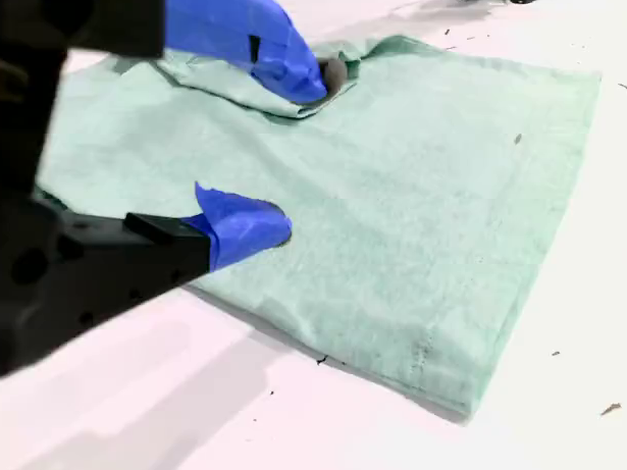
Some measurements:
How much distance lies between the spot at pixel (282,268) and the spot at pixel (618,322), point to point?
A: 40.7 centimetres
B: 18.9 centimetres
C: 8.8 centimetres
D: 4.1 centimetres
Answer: B
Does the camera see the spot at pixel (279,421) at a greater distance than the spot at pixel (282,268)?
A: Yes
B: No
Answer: B
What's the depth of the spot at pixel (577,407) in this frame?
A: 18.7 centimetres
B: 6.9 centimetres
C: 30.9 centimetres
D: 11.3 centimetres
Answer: A
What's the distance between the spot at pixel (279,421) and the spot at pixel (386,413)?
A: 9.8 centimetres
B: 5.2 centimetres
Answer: B
